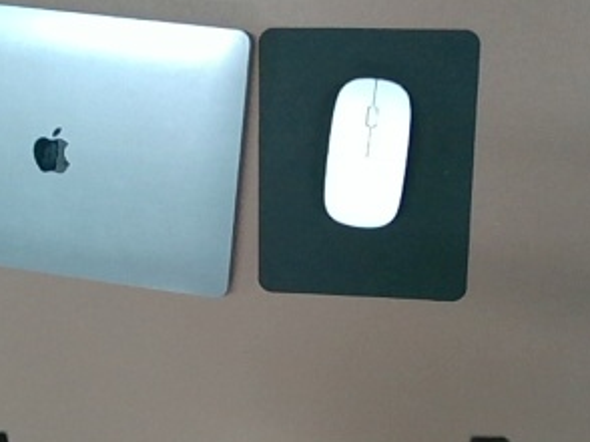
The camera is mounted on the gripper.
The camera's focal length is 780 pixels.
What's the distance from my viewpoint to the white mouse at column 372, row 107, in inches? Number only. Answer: 22.6
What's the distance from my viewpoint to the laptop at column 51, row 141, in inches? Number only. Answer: 24.2
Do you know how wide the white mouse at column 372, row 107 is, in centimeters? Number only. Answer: 5.7
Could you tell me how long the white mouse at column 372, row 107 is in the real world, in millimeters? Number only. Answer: 112
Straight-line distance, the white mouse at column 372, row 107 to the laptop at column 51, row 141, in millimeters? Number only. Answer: 253
